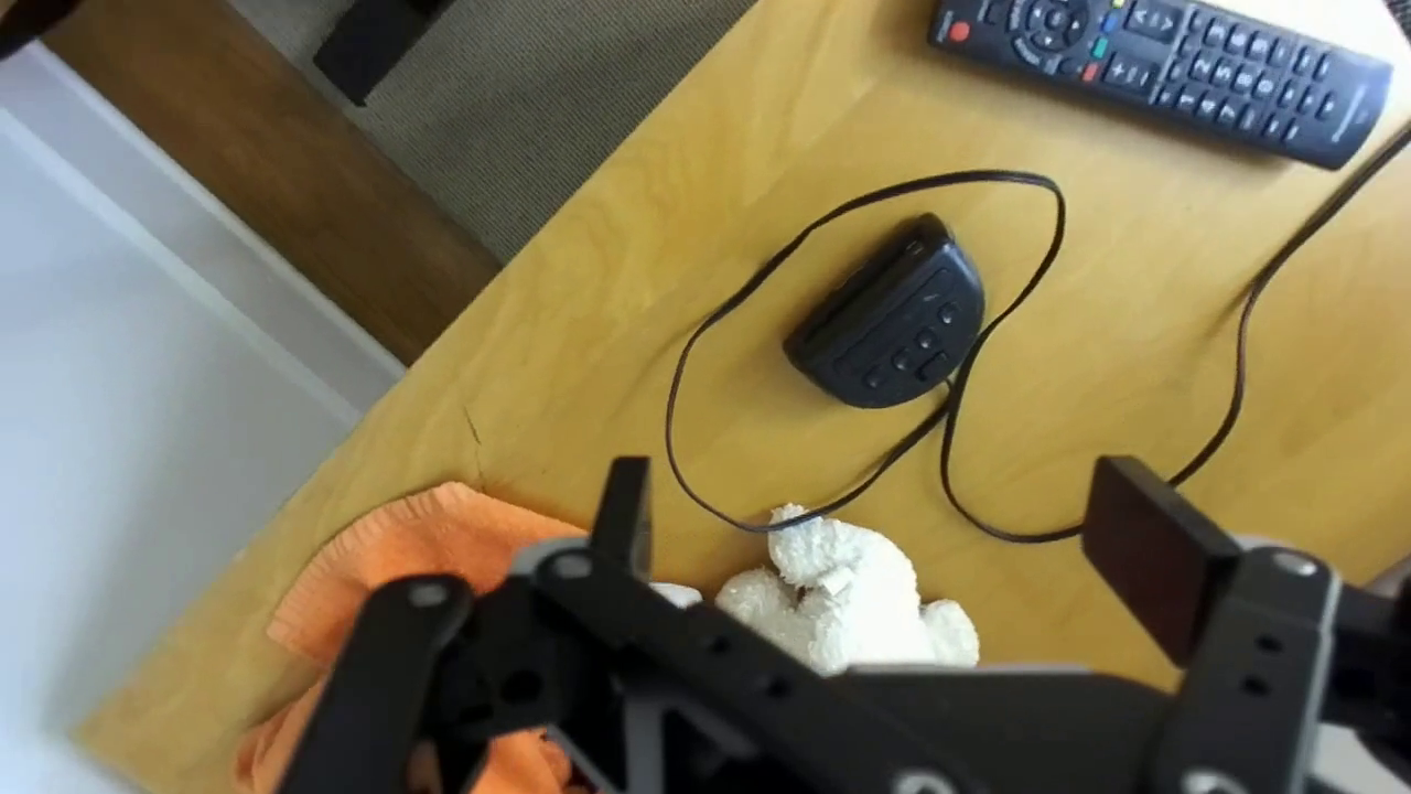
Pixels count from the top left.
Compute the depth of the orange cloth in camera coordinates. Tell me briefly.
Close to 0.450 m.

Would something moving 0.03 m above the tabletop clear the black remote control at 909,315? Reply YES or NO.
NO

